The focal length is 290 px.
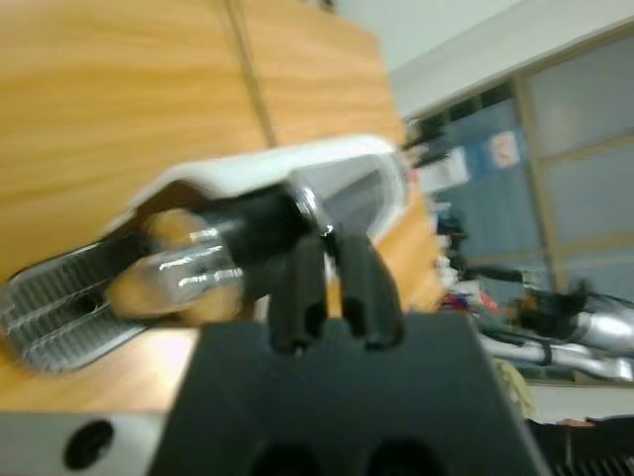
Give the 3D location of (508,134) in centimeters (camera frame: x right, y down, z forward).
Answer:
(163.9, -88.2, 255.0)

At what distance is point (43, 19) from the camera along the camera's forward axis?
0.27 m

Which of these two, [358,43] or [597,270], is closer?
[358,43]

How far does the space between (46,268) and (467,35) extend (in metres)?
2.69

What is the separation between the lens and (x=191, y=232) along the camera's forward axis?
14.3 cm

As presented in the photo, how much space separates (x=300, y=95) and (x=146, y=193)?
44.4 centimetres

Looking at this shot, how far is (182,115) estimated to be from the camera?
0.36 m

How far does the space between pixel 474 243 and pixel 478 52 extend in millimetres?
1644

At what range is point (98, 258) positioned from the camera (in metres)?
0.25

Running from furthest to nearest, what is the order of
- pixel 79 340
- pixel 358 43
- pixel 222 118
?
1. pixel 358 43
2. pixel 222 118
3. pixel 79 340

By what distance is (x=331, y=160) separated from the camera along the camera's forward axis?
0.658 feet

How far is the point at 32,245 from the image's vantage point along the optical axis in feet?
0.78

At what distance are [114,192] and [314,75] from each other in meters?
0.45

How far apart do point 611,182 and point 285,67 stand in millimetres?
2984

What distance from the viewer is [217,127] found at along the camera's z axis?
397 mm

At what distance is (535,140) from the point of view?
2.46 m

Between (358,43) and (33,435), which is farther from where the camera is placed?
(358,43)

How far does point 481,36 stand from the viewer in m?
2.08

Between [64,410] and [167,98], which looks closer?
[64,410]

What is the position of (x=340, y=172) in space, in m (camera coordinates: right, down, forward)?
(0.016, -0.043, 0.199)

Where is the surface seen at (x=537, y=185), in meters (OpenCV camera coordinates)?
(1.916, -0.453, 2.542)

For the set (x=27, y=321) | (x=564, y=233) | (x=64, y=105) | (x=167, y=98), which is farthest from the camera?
(x=564, y=233)

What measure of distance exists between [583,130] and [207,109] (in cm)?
301.7
